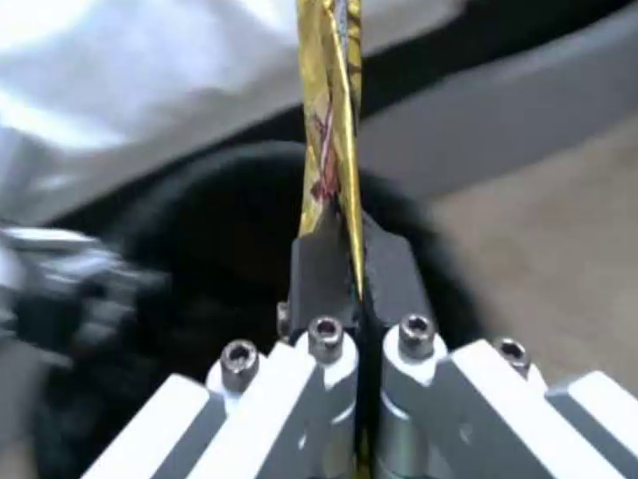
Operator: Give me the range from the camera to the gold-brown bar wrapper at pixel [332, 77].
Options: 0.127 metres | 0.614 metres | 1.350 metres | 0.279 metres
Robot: 0.127 metres
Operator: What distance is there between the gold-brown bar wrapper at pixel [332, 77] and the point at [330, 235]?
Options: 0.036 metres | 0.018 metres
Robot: 0.036 metres
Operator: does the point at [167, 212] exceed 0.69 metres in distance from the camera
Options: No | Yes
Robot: No
